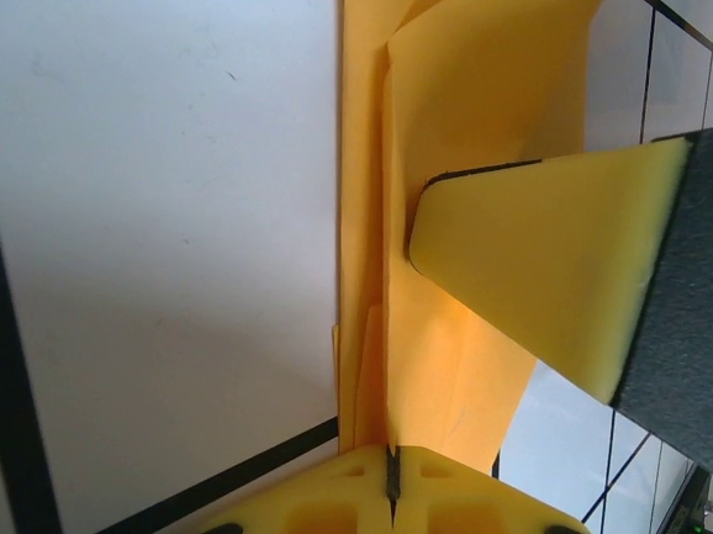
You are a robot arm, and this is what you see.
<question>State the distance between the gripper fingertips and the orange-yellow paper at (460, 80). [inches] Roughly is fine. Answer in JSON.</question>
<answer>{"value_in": 3}</answer>
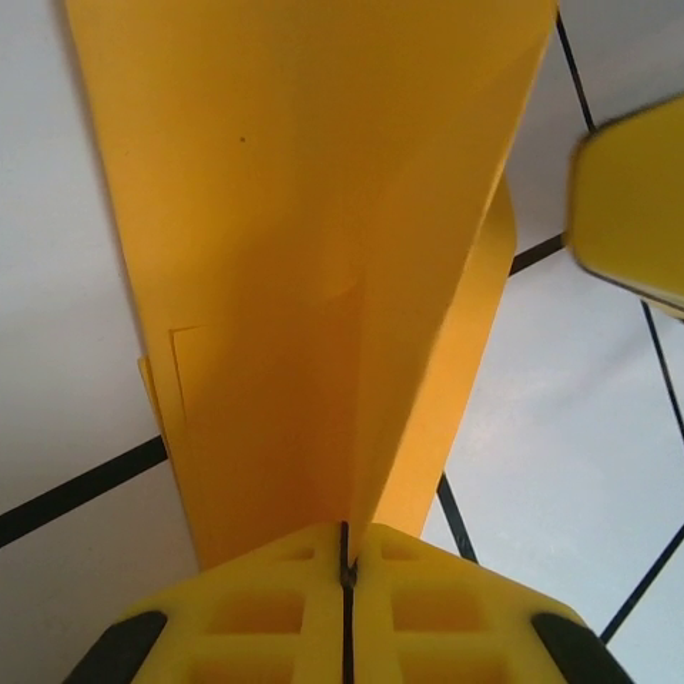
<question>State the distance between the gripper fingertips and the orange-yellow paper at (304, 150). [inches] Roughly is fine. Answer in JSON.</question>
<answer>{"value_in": 3}</answer>
